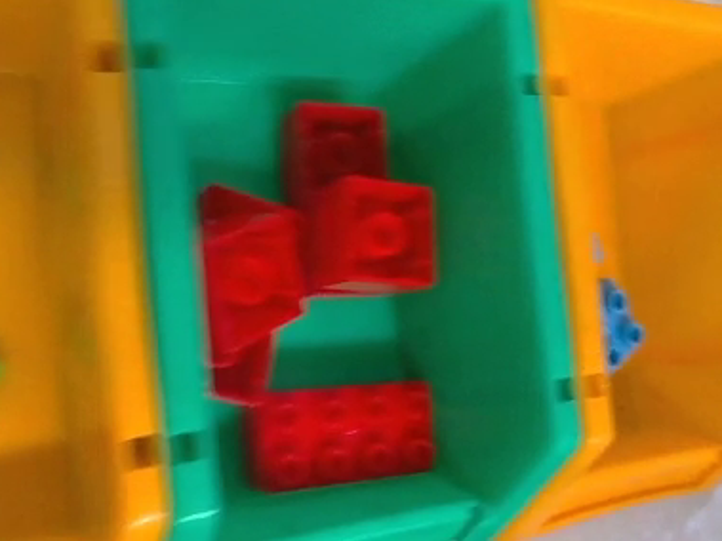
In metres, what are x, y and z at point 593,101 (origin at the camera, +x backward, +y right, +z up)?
(-0.335, 0.098, 0.071)

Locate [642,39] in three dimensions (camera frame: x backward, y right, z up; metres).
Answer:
(-0.268, 0.095, 0.078)

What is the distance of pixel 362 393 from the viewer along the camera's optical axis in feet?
0.821

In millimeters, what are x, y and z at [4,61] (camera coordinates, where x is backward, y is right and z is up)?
(-216, -104, 61)

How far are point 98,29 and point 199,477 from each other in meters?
0.102

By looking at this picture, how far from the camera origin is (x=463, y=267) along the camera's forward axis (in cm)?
24.6

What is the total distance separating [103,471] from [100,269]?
0.049m

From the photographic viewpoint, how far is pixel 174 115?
0.563 feet

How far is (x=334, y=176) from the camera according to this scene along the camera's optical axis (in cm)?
25.4

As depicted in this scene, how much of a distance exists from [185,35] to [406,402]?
13.6 cm

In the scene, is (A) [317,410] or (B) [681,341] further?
(B) [681,341]

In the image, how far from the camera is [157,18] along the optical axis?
173mm

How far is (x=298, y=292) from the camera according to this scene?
0.726 ft

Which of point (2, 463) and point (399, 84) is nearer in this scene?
point (2, 463)

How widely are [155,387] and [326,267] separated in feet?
0.271

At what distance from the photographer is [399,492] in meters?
0.241

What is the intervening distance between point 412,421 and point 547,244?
78mm

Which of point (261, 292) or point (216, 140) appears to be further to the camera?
point (216, 140)

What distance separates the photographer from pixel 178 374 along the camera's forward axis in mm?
163

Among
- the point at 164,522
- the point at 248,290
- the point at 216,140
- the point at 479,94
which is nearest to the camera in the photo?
the point at 164,522

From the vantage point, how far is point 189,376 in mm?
165

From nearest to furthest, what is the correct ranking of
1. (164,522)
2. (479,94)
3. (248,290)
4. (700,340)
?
1. (164,522)
2. (248,290)
3. (479,94)
4. (700,340)

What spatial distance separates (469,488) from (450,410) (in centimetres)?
2.6
